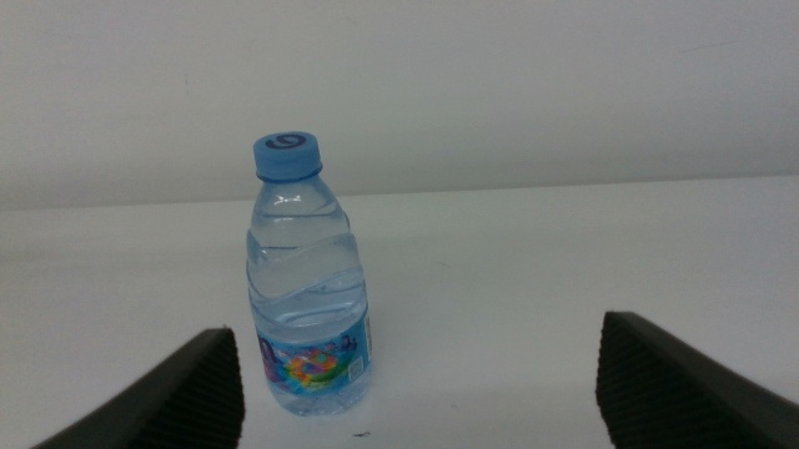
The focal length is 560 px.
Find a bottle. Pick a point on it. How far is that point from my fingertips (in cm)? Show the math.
Where the fingertips would meet: pixel (426, 379), depth ≈ 11.9 cm
Bottle: pixel (308, 306), depth ≈ 29.2 cm
Ahead = object depth − fingertip depth = 29.2 − 11.9 = 17.3 cm
Right of the fingertips ≈ -5.0 cm
Down from the fingertips ≈ 0.9 cm
Total distance = √(ahead² + right² + down²) = √(17.3² + (-5.0)² + 0.9²) = 18.0 cm
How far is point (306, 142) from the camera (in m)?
0.286
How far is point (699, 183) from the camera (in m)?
0.585
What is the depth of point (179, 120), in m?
0.610
